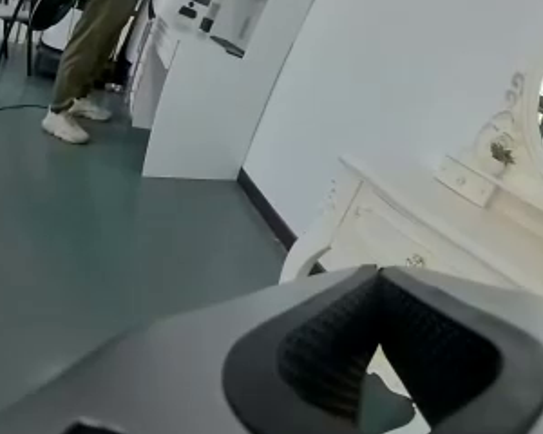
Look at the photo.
hey which is further back, the point at (227,178) or the point at (518,250)
Format: JSON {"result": "point at (227,178)"}
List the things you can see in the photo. A gripper, an ornate cream dressing table, a white desk, a white wall with a dark baseboard, and a person's legs in white shoes.
Out of the desk at (419,230) and the point at (270,71), which one is the farther away? Format: JSON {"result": "point at (270,71)"}
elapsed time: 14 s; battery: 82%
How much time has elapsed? 14 seconds have elapsed.
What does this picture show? A tilted view from behind a dark gripper shows a room with a grey-green floor, an ornate cream dressing table, a white desk and a person standing in the background.
Taking depth into account, what's the distance between the desk at (419,230) and the point at (256,185) in centimeters? Format: JSON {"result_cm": 133}
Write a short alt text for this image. Tilted gripper camera view of a cream dressing table by a white wall, with a person standing near a white desk.
